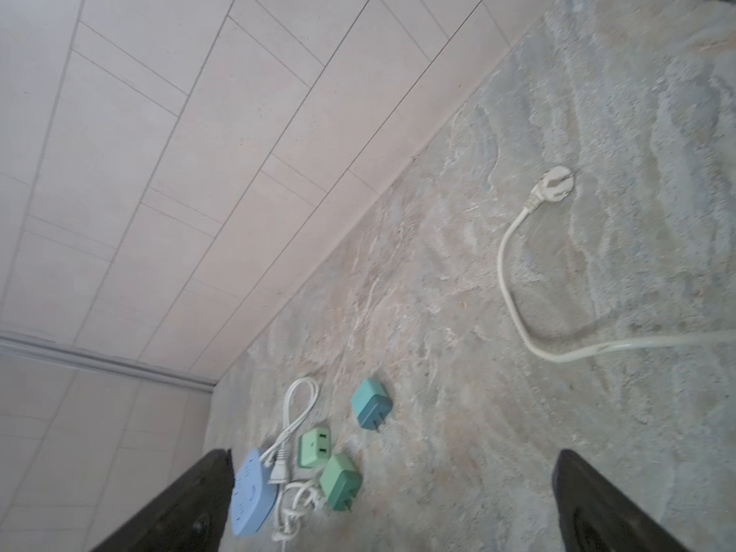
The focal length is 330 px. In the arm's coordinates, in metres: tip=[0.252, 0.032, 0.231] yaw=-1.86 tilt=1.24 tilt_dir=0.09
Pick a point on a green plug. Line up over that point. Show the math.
Green plug: at (315, 440)
Where the gripper would land: (624, 501)
Error right in the picture ≈ -0.344 m
Error up in the picture ≈ 0.080 m
Picture right, in the arm's axes = (cos(yaw), sin(yaw)) = (cos(-1.86), sin(-1.86)) = (-0.285, -0.958)
Picture up, in the arm's axes = (-sin(yaw), cos(yaw)) = (0.958, -0.285)
Move = error right × picture right + error up × picture up = -0.344 × (-0.285, -0.958) + 0.080 × (0.958, -0.285) = (0.175, 0.307) m
New position = tip + move = (0.252, 0.032) + (0.175, 0.307) = (0.427, 0.339) m
Length of the move = √(0.175² + 0.307²) = 0.353 m
Lined up before moving (within 0.02 m)? 0.353 ≥ 0.02, so no
